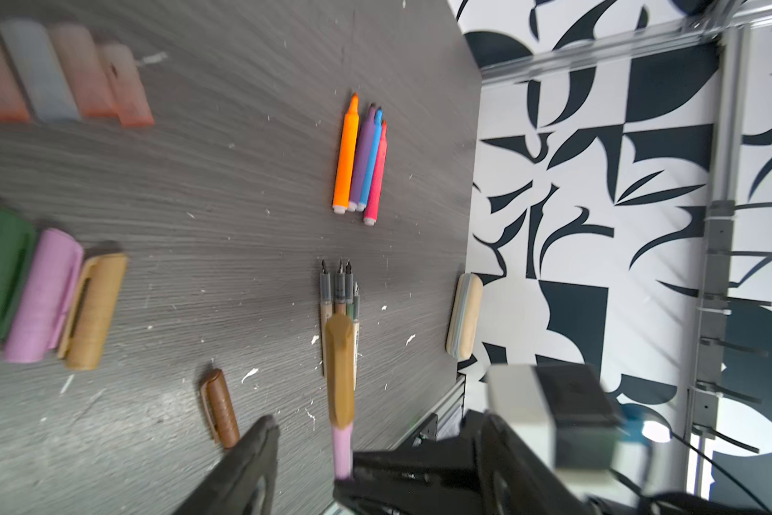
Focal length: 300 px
The arm's lateral step to align the jaws with the gold cap at (339, 373) is 15 mm left.
The approach depth from the fingertips to the gold cap at (339, 373) is about 38 mm.
